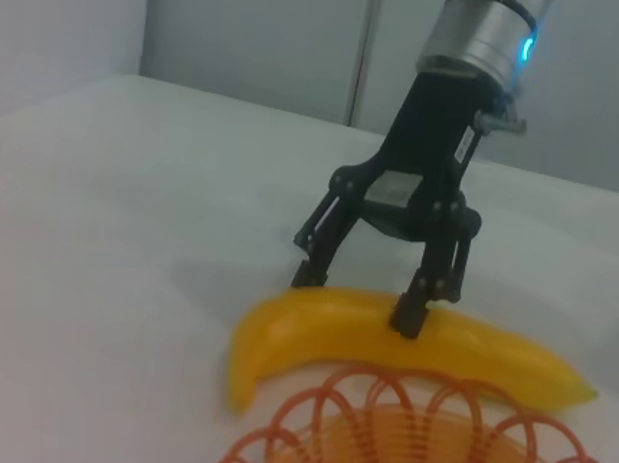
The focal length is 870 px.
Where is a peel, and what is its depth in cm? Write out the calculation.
Location: (423, 345)
Edges: (229, 351), (545, 348)
Size in the image = sqrt((545 - 229)^2 + (351 - 348)^2) = 316 px
Actual size ≈ 17.3 cm
Distance = focal length * actual size / size in the image = 870 * 17.3 / 316 = 47.6 cm
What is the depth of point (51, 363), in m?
0.444
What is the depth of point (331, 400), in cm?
36.4
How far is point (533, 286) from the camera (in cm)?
62.0
